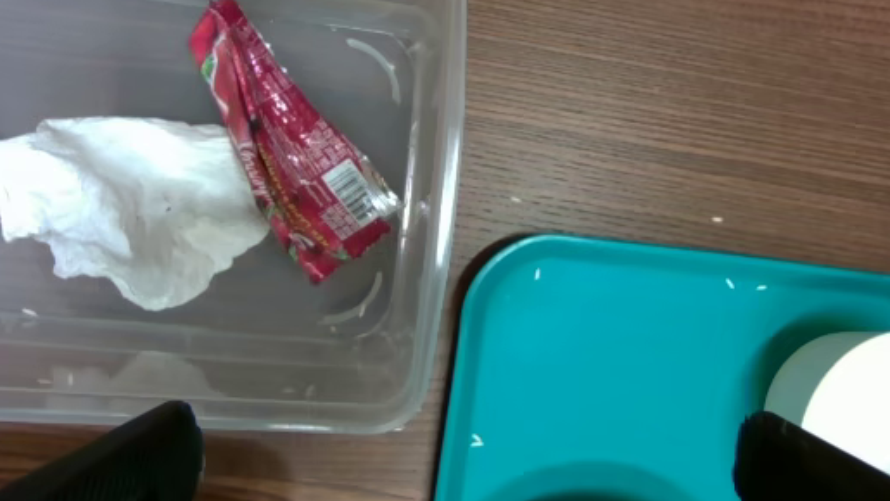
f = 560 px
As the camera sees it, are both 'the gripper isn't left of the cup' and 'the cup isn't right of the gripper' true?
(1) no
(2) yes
(1)
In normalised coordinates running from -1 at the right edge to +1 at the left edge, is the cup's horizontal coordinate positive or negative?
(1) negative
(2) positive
(1)
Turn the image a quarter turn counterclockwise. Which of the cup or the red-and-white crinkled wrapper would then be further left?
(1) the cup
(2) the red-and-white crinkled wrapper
(2)
